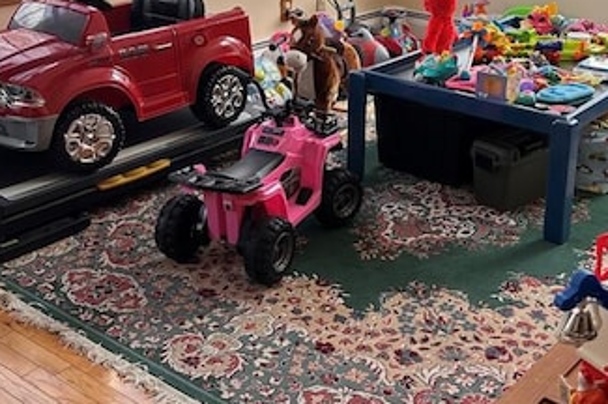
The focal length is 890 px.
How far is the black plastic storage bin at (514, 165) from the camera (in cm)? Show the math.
Edges: (509, 129), (509, 210)
Physical size: about 30.6 cm
Size in pixels = 210 - 129 = 81 px
Depth = focal length * physical size / size in pixels = 890 * 30.6 / 81 = 336.2 cm
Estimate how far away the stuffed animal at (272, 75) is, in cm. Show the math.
Edges: (263, 46), (281, 105)
Physical size: about 31.1 cm
Size in pixels = sqrt((281 - 263)^2 + (105 - 46)^2) = 62 px
Depth = focal length * physical size / size in pixels = 890 * 31.1 / 62 = 446.4 cm
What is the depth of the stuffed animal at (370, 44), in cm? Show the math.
Edges: (356, 25), (378, 65)
Physical size: about 23.5 cm
Size in pixels = sqrt((378 - 356)^2 + (65 - 25)^2) = 46 px
Depth = focal length * physical size / size in pixels = 890 * 23.5 / 46 = 454.7 cm
